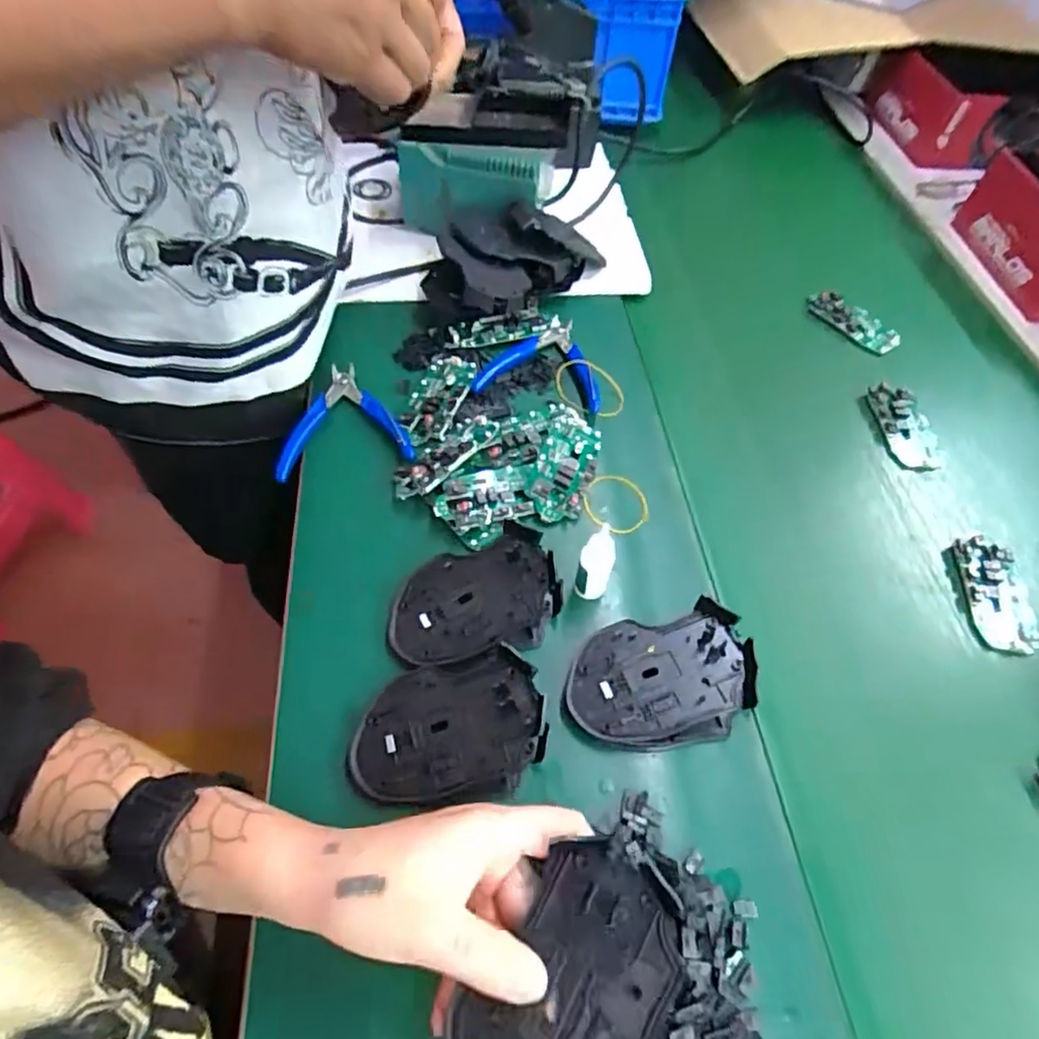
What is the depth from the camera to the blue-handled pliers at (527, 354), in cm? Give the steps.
Edges: (471, 387), (597, 388)
Actual size across the line of sight ≈ 11.4 cm
Size in the image = √((597 − 471)² + (388 − 387)²) = 126 px
Focal length ≈ 640 px
Distance from the camera = focal length × actual size ÷ size in the image = 640 × 11.4 ÷ 126 = 57.9 cm
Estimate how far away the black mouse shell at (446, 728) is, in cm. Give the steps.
Edges: (353, 736), (547, 736)
Actual size across the line of sight ≈ 11.4 cm
Size in the image = 547 − 353 = 194 px
Distance from the camera = focal length × actual size ÷ size in the image = 640 × 11.4 ÷ 194 = 37.6 cm
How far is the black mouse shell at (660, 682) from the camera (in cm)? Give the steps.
Edges: (567, 673), (757, 673)
Actual size across the line of sight ≈ 12.0 cm
Size in the image = 757 − 567 = 190 px
Distance from the camera = focal length × actual size ÷ size in the image = 640 × 12.0 ÷ 190 = 40.4 cm
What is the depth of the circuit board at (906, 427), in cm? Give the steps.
Edges: (883, 382), (924, 472)
Actual size across the line of sight ≈ 8.8 cm
Size in the image = √((924 − 883)² + (472 − 382)²) = 99 px
Distance from the camera = focal length × actual size ÷ size in the image = 640 × 8.8 ÷ 99 = 56.9 cm
